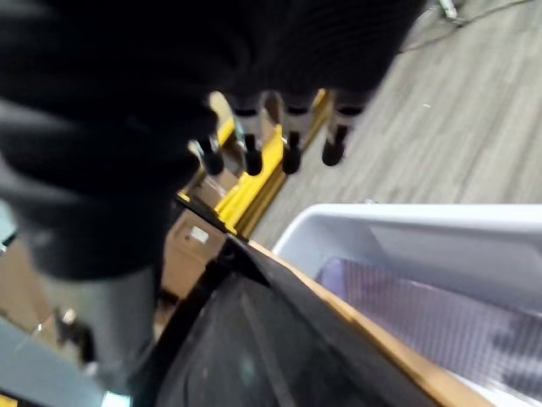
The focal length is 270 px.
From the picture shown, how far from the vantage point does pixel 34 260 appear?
6.6cm

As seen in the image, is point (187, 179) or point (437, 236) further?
point (437, 236)

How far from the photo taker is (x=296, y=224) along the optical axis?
13.53 inches

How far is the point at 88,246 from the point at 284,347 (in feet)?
0.258

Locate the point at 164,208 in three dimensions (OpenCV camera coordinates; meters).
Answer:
(-0.025, -0.002, 0.071)

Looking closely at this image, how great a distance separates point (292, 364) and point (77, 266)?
0.077m

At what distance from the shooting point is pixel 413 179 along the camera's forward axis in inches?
40.24

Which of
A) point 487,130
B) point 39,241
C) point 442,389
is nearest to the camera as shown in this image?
point 39,241

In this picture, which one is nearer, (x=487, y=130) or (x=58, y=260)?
(x=58, y=260)

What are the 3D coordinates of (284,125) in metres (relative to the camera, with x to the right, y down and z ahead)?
(0.015, -0.051, 0.148)

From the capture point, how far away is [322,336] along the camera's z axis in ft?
0.322

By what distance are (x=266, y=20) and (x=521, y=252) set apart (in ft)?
0.678

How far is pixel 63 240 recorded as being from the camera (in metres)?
0.062

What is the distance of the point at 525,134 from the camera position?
0.763 metres

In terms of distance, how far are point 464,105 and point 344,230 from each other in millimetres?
1097

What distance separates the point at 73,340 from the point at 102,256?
0.184 feet

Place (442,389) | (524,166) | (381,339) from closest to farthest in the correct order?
(442,389) < (381,339) < (524,166)

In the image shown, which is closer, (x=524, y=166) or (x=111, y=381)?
(x=111, y=381)

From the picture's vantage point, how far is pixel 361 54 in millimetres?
76

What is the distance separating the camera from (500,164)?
774mm

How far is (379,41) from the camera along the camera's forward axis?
71 millimetres

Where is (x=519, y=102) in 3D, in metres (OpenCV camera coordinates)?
(0.835, -0.364, 0.841)

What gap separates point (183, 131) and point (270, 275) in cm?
10.1
